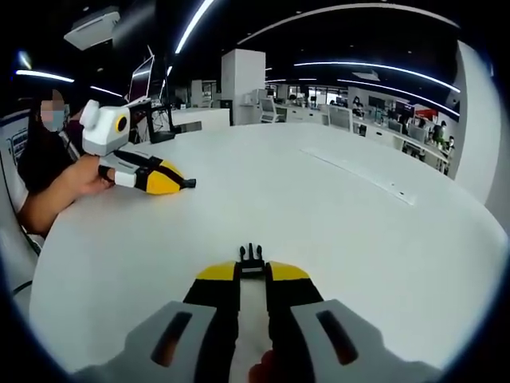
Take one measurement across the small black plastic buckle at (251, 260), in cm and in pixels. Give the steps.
Real size ≈ 1.8 cm
Edge pixels: (240, 261), (262, 260)
Apparent size = √((262 - 240)² + (261 - 260)²) = 22 px
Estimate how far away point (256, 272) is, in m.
0.123
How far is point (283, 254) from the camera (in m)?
0.144
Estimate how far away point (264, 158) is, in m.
0.351
